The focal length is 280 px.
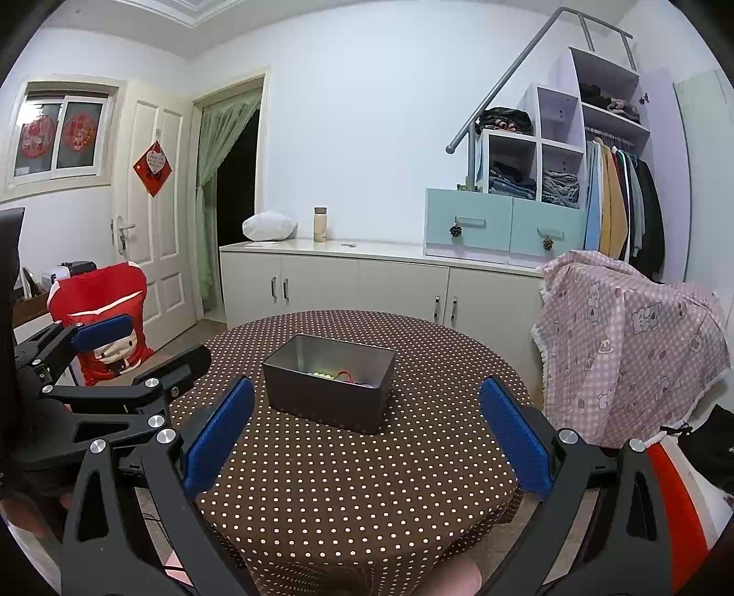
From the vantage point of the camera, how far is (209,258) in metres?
2.33

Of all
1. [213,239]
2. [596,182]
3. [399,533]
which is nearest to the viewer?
[399,533]

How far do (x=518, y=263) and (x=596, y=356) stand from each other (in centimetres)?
59.5

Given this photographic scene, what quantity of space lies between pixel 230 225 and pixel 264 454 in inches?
99.61

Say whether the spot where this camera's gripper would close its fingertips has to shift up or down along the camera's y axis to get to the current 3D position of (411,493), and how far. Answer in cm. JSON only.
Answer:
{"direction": "down", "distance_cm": 14.4}

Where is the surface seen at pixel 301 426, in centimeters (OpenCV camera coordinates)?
(-7.5, 14.8, 30.1)

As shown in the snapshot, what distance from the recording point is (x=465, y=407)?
0.34 m

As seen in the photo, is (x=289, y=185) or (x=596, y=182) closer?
(x=596, y=182)

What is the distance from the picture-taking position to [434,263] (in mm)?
1088

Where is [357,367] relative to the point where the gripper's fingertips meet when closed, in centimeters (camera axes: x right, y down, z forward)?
(-1.3, 5.7, 25.0)

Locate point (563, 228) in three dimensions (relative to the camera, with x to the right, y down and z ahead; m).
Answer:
(0.843, -0.303, 0.971)

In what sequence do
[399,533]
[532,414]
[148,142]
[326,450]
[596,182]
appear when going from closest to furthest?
1. [532,414]
2. [399,533]
3. [326,450]
4. [596,182]
5. [148,142]

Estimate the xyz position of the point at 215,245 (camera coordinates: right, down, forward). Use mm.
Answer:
(-1417, -513, 2378)

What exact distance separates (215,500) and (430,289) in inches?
41.06

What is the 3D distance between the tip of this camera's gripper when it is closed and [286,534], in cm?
17.2

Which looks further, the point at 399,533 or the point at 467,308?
the point at 467,308

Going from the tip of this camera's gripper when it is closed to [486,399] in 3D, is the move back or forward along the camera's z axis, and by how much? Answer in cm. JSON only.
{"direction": "back", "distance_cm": 2.4}

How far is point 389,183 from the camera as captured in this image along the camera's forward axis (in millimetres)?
1477

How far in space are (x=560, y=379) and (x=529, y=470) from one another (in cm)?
104.6

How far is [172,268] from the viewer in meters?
1.86

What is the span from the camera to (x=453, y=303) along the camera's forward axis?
3.639 feet

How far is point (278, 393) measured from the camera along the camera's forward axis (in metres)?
0.32

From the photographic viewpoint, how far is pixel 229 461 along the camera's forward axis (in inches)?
9.15

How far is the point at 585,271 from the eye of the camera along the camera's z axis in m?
0.77

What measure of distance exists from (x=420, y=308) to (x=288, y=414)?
0.90 m

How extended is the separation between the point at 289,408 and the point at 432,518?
0.21m

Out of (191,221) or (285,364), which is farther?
(191,221)
